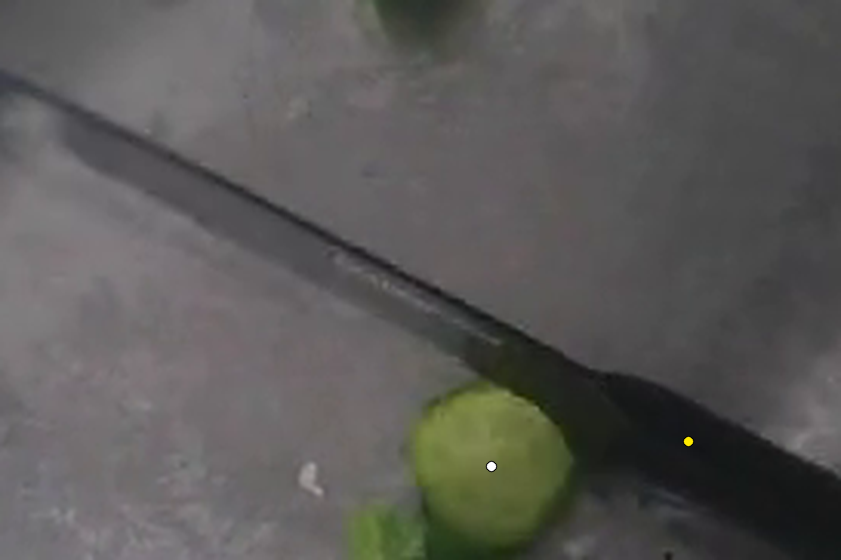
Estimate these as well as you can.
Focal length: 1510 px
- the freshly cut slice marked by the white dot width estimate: 0.9 inches.
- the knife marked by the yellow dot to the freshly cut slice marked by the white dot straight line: 1.3 inches.
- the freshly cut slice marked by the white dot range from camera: 8.0 inches.
